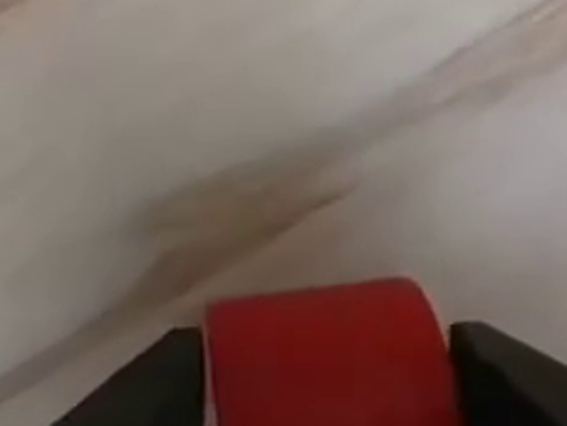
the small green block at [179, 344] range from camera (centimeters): can't see any small green block
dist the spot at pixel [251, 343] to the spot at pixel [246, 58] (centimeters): 4.1
